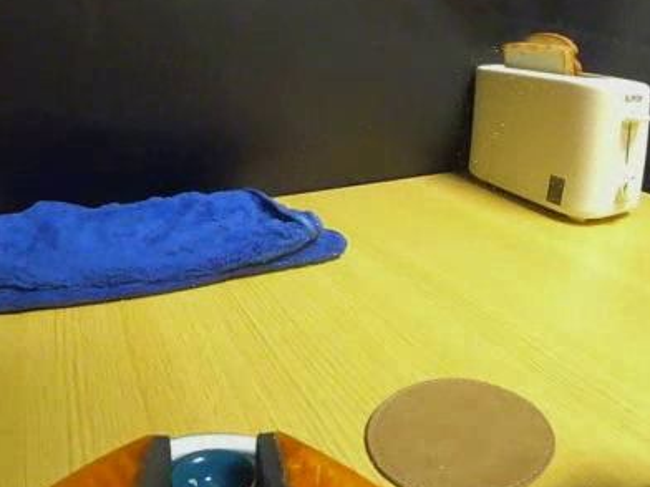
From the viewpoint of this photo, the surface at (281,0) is 17.8 inches away.
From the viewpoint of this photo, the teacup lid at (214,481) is 5.0 inches away.
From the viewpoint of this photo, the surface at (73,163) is 17.8 inches away.
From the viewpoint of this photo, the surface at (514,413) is 10.4 inches away.
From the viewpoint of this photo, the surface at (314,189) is 24.2 inches away.
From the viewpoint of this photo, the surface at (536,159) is 23.0 inches away.
